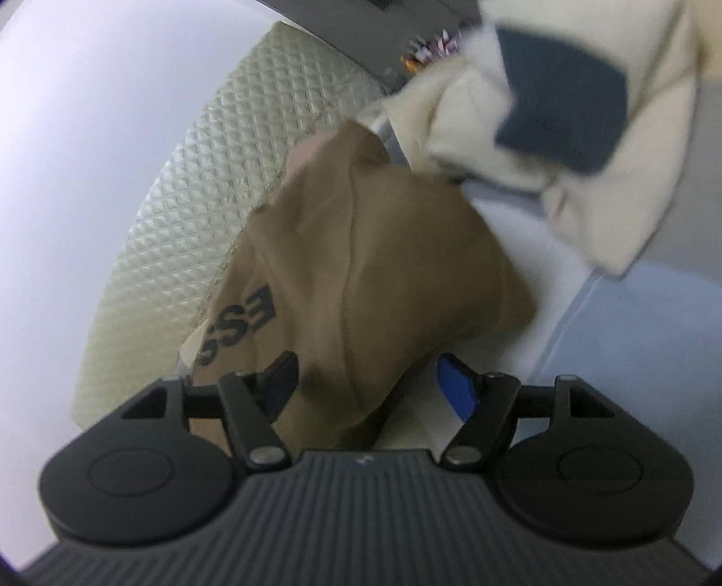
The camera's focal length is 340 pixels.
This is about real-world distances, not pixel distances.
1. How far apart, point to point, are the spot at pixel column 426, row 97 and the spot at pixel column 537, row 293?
Approximately 28.0 cm.
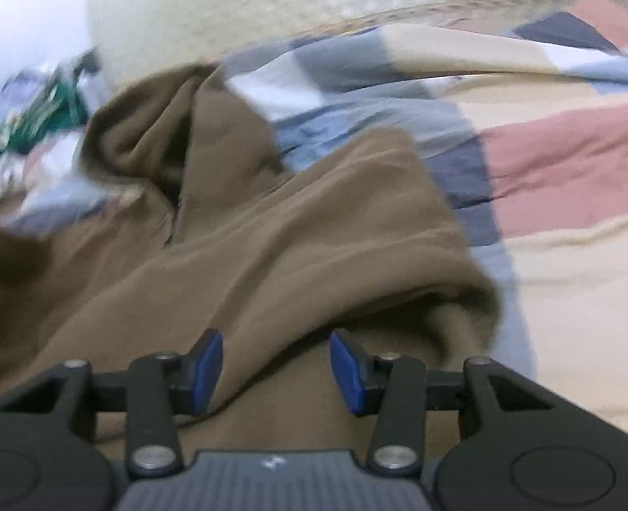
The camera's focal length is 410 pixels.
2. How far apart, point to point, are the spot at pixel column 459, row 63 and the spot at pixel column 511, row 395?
Approximately 58.8 cm.
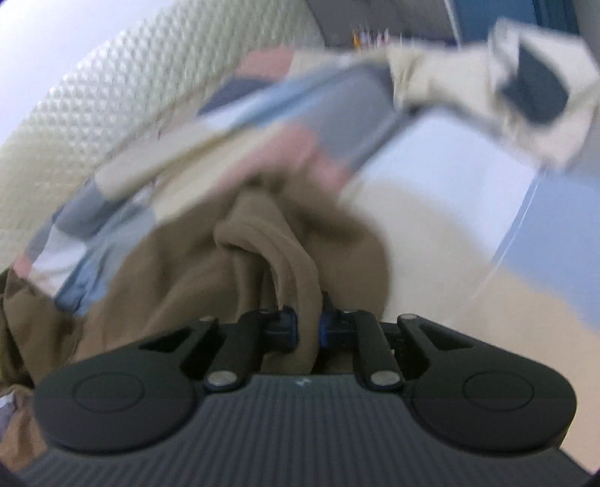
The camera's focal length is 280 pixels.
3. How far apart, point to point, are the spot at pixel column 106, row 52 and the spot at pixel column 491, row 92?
Approximately 104.5 cm.
